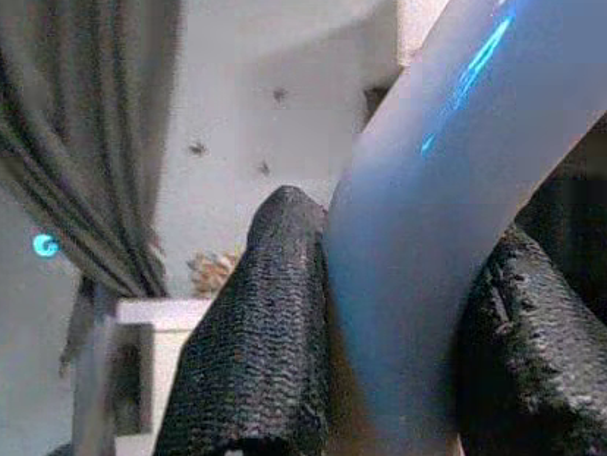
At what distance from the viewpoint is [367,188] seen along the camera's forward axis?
0.072 m

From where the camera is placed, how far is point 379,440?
0.079 metres

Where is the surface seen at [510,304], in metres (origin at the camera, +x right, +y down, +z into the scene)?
(0.024, 0.009, 0.068)

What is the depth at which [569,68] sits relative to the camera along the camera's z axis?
65 millimetres

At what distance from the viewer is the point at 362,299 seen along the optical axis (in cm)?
7.3

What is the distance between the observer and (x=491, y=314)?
2.72 inches

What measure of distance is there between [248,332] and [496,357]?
2.7 centimetres

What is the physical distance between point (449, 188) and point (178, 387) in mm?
37

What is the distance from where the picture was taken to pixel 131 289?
54.09 inches

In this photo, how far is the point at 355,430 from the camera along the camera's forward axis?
8.0 cm

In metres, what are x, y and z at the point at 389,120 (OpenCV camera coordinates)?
(0.011, -0.013, 0.073)

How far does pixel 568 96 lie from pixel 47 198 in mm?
1428

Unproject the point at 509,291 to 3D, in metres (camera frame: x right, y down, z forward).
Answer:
(0.024, 0.007, 0.070)

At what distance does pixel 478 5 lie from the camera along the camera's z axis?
67 millimetres

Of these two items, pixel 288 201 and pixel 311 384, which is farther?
pixel 288 201

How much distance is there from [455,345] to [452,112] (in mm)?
29

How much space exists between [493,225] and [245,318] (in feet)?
0.102

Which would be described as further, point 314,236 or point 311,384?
point 314,236

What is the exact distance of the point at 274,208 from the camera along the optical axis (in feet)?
0.284

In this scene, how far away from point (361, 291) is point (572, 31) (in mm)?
39
